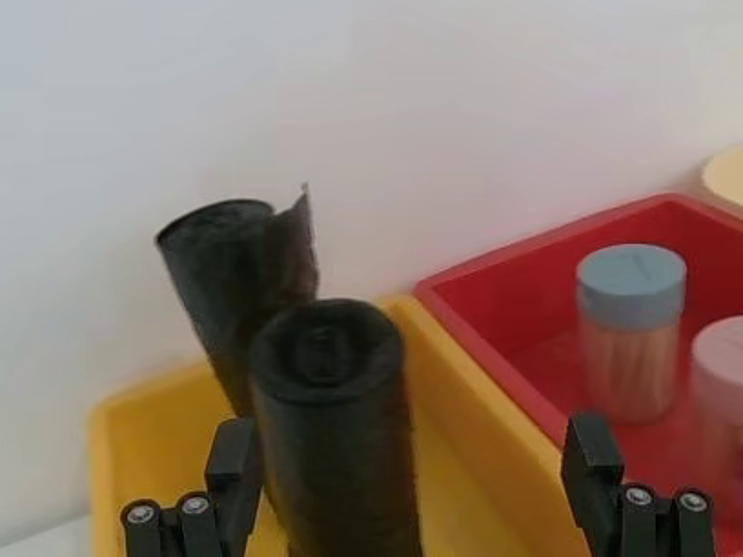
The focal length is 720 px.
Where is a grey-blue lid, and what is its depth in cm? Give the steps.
Location: (631, 286)
Endpoints: (578, 286), (683, 286)
Span in the image = 683 − 578 = 105 px
Real span ≈ 4.8 cm
Distance from the camera = focal length × real span / span in the image = 720 × 4.8 / 105 = 32.9 cm
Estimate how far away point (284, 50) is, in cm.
33.9
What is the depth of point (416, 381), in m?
0.405
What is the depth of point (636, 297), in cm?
33.2
